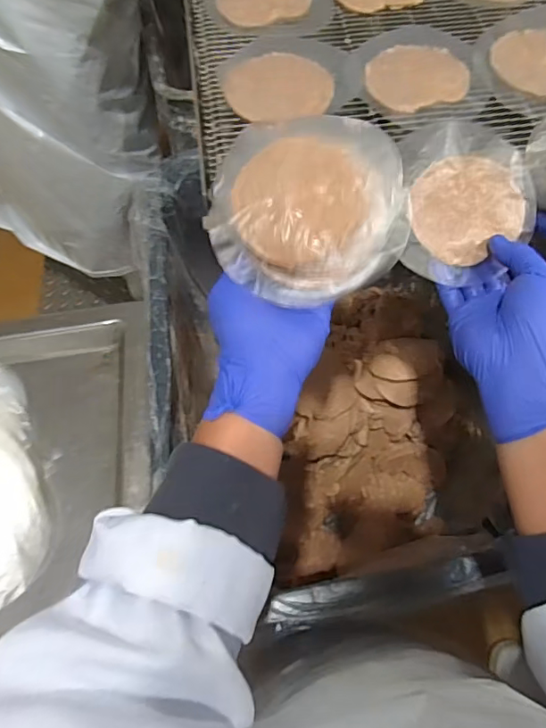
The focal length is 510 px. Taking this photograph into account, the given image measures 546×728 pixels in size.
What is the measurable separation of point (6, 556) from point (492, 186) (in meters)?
0.49

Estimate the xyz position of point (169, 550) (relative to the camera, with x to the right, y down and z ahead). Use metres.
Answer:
(-0.053, 0.095, 0.282)

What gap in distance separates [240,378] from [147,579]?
0.388ft

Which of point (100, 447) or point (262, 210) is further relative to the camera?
point (100, 447)

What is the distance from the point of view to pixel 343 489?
0.64m

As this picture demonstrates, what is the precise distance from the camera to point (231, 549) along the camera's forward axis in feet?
0.96

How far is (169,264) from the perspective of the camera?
0.58 m

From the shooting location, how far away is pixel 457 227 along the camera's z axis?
35.2cm

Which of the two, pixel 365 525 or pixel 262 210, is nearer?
pixel 262 210

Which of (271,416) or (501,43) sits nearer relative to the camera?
(271,416)

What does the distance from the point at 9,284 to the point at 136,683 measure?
1.75 meters

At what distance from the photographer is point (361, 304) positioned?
2.175 ft

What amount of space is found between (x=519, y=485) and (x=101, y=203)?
0.76m

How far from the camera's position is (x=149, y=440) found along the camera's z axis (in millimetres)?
472

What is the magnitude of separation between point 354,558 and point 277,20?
0.54 meters

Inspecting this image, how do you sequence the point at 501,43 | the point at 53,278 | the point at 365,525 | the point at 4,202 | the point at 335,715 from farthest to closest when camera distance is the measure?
the point at 53,278, the point at 4,202, the point at 365,525, the point at 501,43, the point at 335,715

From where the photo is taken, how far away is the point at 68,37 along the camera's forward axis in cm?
63.2

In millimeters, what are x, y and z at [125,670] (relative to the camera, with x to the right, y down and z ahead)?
(-65, 136, 253)

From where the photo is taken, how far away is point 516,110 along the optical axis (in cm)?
38.5

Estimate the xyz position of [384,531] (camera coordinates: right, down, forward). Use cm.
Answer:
(12.3, 17.7, 56.2)

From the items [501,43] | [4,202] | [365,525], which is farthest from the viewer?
[4,202]

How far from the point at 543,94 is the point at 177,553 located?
0.43 m

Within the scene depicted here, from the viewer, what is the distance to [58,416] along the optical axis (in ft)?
1.73
